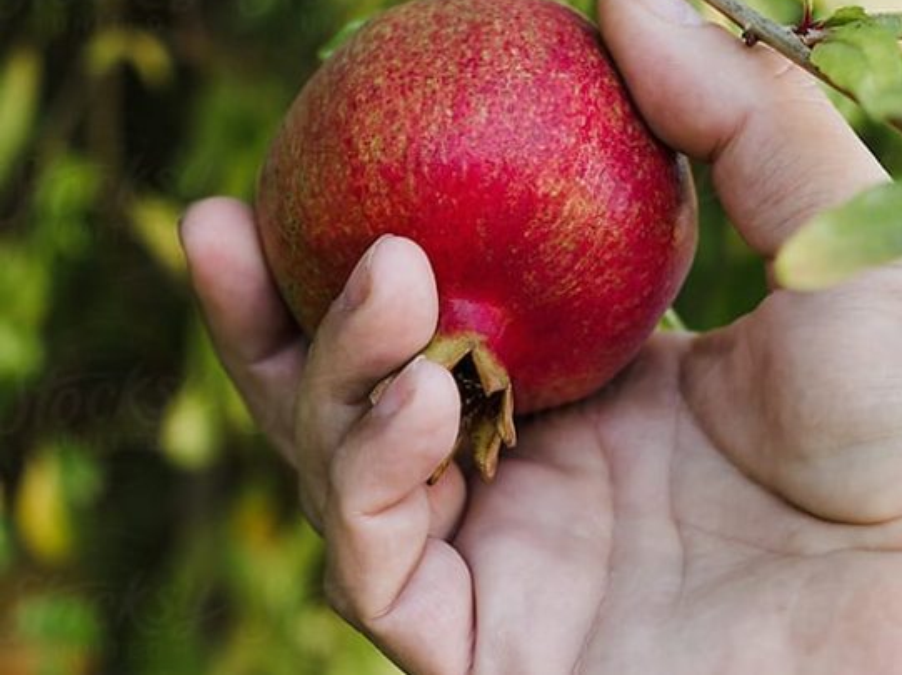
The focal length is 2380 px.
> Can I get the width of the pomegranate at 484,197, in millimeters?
78 mm
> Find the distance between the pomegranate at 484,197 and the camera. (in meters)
That's 0.424 m.
